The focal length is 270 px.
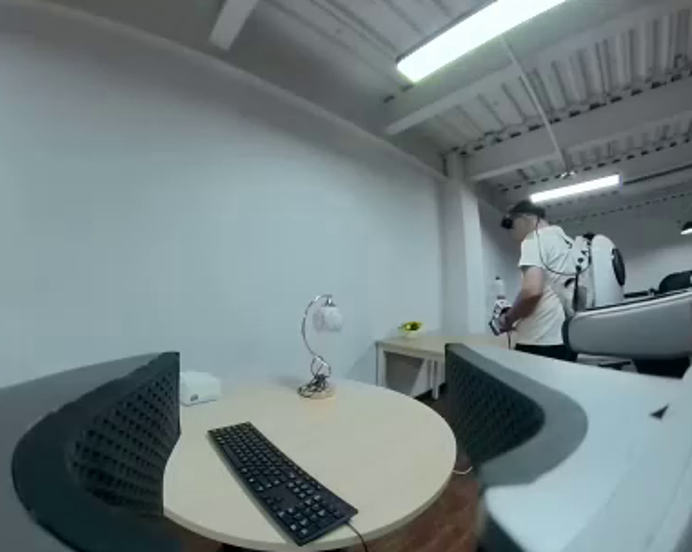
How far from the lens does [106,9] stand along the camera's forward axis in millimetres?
741

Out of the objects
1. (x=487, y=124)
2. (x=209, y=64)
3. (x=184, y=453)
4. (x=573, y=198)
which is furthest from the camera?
(x=573, y=198)

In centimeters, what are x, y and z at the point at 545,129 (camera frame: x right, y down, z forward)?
(262.7, -173.0, 278.3)

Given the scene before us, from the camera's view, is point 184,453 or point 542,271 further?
point 542,271

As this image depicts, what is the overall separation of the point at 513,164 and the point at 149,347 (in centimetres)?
418.6

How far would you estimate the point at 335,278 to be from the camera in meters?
2.16

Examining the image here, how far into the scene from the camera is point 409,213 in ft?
9.54

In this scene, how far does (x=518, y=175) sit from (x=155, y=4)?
17.162 feet

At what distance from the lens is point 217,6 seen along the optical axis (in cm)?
113.5

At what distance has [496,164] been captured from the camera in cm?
330.1

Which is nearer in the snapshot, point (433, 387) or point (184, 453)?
point (184, 453)

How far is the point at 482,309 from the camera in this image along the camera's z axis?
3577 millimetres

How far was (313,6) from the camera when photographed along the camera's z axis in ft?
4.08

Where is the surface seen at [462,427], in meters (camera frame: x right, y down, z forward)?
(0.038, 0.051, 0.086)

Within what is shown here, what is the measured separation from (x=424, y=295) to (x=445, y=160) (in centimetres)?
190.4

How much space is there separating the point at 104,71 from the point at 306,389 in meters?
1.93

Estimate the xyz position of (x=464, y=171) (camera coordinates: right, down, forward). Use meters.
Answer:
(1.697, -1.413, 3.529)

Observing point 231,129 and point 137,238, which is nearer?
point 137,238

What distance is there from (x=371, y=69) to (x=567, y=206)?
4.90 m

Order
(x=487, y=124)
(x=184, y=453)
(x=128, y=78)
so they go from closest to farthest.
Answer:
(x=184, y=453) → (x=128, y=78) → (x=487, y=124)

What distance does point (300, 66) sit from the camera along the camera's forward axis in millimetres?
1737

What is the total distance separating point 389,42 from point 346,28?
0.37m

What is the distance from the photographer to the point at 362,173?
93.73 inches
